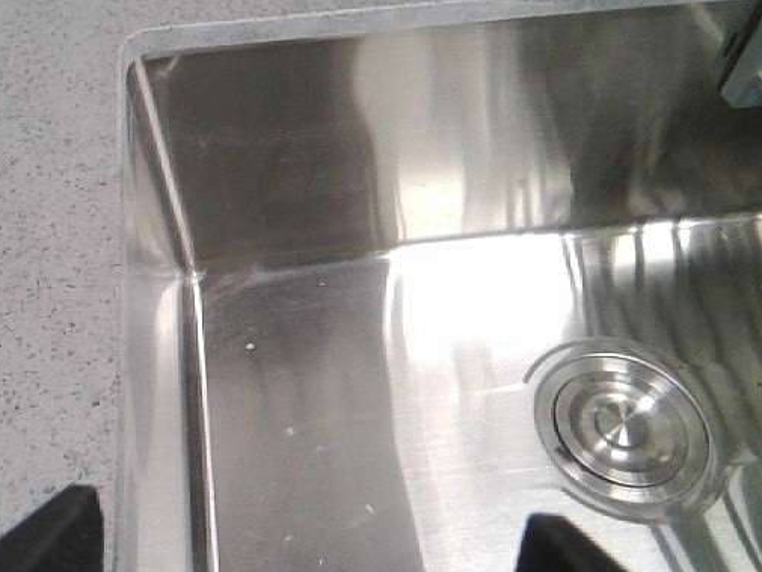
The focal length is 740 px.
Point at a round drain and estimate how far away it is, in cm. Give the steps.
Location: (622, 427)
Endpoints: (539, 430), (709, 430)
Size in the image = 709 - 539 = 170 px
True size ≈ 11.5 cm
Distance from the camera = focal length * true size / size in the image = 740 * 11.5 / 170 = 50.1 cm
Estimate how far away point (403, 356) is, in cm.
53.2
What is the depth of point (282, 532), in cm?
46.3
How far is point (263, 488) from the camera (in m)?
0.477
